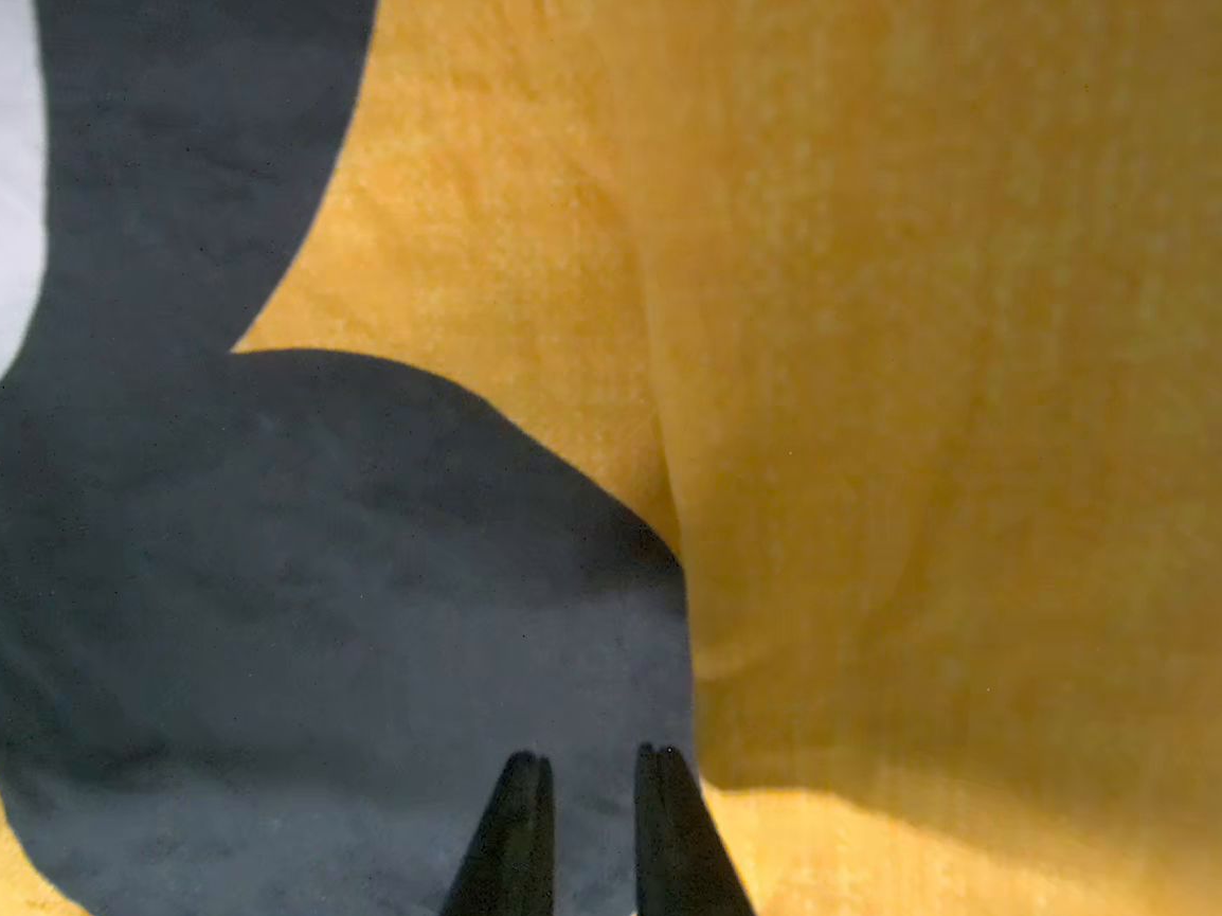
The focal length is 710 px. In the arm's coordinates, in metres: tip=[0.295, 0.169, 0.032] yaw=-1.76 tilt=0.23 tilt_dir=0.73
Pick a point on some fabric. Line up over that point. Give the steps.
Fabric: at (347, 298)
Where the gripper would land: (606, 657)
Error right in the image ≈ -0.040 m
Error up in the image ≈ 0.056 m
Image right, in the arm's axes = (cos(yaw), sin(yaw)) = (cos(-1.76), sin(-1.76)) = (-0.188, -0.982)
Image up, in the arm's axes = (-sin(yaw), cos(yaw)) = (0.982, -0.188)
Move = error right × image right + error up × image up = -0.040 × (-0.188, -0.982) + 0.056 × (0.982, -0.188) = (0.063, 0.029) m
New position = tip + move = (0.295, 0.169) + (0.063, 0.029) = (0.358, 0.198) m
Distance to move = √(0.063² + 0.029²) = 0.069 m
Lined up before the move (within 0.02 m)? 0.069 ≥ 0.02, so no
